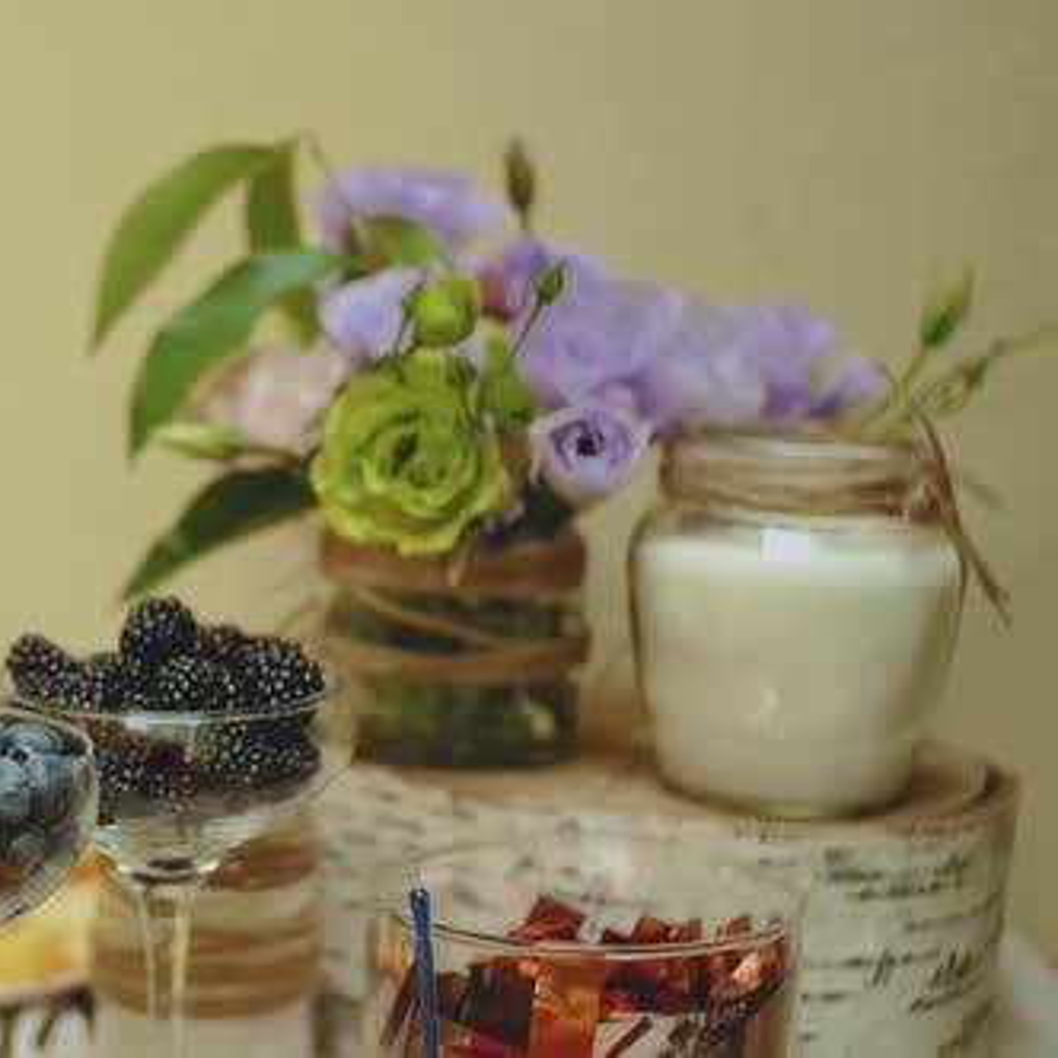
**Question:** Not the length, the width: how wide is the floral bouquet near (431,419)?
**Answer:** 8.6 inches

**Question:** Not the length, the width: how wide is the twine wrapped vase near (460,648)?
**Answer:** 3.0 inches

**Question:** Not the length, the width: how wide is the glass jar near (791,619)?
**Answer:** 3.5 inches

